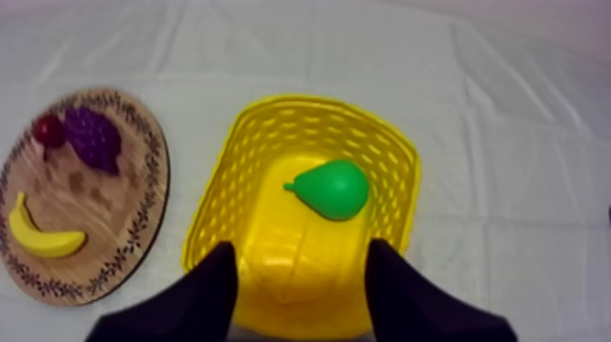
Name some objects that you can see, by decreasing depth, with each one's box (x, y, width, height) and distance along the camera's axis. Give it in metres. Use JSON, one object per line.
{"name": "red toy cherry", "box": [33, 115, 32, 33], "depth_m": 0.375}
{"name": "round wooden board", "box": [0, 88, 169, 218], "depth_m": 0.373}
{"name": "yellow plastic basket", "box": [182, 95, 239, 245], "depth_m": 0.368}
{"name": "purple toy grapes", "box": [64, 107, 57, 69], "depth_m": 0.362}
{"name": "green toy pear", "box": [284, 160, 84, 60], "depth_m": 0.356}
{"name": "yellow toy banana", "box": [9, 192, 76, 66], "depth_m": 0.323}

